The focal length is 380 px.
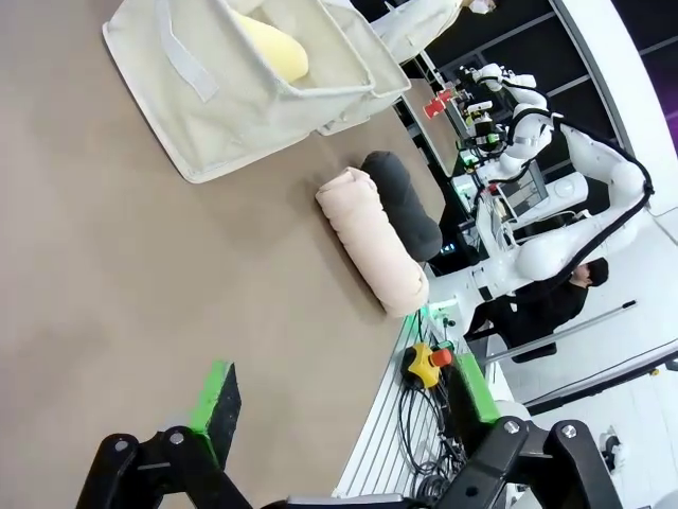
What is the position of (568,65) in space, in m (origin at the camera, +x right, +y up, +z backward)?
(2.741, 2.324, -3.570)

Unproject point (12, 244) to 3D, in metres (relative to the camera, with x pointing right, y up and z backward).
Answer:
(-0.213, 0.011, -0.185)

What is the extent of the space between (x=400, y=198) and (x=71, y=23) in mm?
550

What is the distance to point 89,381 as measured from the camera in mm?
203

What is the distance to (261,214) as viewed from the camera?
1.341ft

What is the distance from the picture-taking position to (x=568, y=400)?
628 mm

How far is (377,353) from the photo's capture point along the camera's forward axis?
0.494m

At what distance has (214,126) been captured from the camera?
0.310m

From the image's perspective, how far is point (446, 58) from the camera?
166.80 inches

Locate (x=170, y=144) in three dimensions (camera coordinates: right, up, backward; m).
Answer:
(-0.158, 0.109, -0.327)

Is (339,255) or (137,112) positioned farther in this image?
(339,255)

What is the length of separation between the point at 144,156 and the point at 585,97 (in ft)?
16.268

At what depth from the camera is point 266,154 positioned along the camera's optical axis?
454 mm

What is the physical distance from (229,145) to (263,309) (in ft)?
0.510

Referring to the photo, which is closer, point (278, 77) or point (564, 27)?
point (278, 77)

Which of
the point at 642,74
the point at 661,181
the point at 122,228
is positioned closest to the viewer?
the point at 122,228

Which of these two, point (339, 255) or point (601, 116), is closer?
point (339, 255)

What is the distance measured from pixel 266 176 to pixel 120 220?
207 mm

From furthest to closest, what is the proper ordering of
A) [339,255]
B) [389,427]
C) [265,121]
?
[389,427] → [339,255] → [265,121]

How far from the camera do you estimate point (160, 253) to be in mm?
287

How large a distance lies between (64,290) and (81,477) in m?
0.123

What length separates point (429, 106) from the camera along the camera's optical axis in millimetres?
2106

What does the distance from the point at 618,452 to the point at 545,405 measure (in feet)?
2.634
